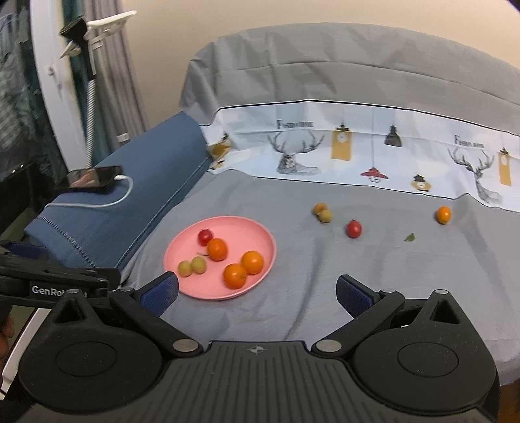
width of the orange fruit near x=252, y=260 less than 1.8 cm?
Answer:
Nope
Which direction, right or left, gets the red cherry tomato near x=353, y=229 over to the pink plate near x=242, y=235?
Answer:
left
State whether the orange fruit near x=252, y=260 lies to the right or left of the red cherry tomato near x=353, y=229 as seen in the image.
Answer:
left
